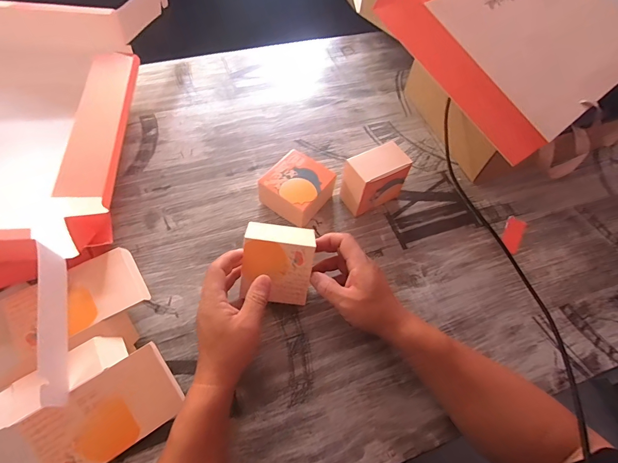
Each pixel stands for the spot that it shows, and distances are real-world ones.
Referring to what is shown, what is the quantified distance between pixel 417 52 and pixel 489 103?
140 millimetres

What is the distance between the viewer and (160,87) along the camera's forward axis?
0.691 metres

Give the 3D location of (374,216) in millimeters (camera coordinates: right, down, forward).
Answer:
(105, -24, 557)

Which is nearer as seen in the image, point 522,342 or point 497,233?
point 522,342

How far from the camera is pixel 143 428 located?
0.372 meters

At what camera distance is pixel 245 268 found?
419 millimetres

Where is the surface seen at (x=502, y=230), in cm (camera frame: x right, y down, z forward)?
(31.4, -0.1, 56.0)

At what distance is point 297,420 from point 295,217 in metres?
0.265

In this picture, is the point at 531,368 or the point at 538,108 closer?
the point at 531,368

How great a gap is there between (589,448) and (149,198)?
2.055 feet

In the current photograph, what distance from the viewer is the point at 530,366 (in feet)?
1.500

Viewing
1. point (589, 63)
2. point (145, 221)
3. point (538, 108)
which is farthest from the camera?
point (538, 108)

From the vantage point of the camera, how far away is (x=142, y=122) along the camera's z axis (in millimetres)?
633

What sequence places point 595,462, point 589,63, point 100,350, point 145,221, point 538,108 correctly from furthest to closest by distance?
1. point 538,108
2. point 589,63
3. point 145,221
4. point 100,350
5. point 595,462

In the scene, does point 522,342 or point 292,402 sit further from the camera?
point 522,342

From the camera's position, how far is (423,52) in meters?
0.544

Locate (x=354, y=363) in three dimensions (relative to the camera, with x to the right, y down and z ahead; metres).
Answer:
(0.058, 0.168, 0.441)

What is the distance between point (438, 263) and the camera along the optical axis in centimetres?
52.0

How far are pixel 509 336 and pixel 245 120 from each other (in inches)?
21.88

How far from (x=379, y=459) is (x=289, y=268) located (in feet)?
0.775

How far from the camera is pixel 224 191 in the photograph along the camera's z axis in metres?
0.565

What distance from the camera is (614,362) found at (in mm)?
466

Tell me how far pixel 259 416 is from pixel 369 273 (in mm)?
211
